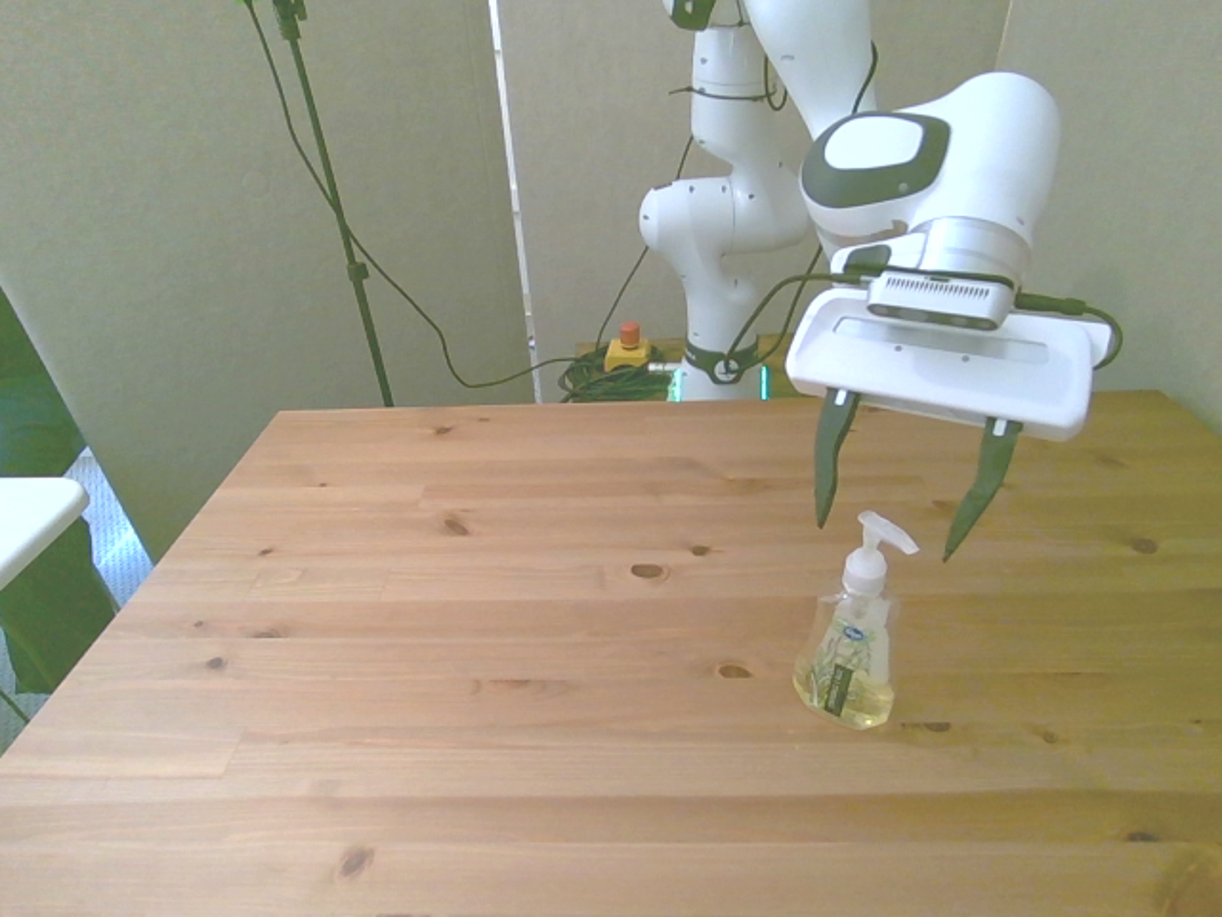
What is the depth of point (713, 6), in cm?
79.4
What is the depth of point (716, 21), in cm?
82.1
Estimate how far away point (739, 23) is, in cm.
82.6
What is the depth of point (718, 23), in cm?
82.5
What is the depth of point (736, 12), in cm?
80.6
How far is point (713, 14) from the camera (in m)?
0.81
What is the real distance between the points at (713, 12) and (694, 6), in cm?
2.2
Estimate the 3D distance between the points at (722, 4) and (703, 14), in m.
0.02
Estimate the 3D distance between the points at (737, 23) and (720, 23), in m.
0.02
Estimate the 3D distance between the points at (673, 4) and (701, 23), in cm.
3.7
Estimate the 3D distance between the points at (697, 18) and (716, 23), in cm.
2.6
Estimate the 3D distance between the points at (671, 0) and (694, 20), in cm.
3.2
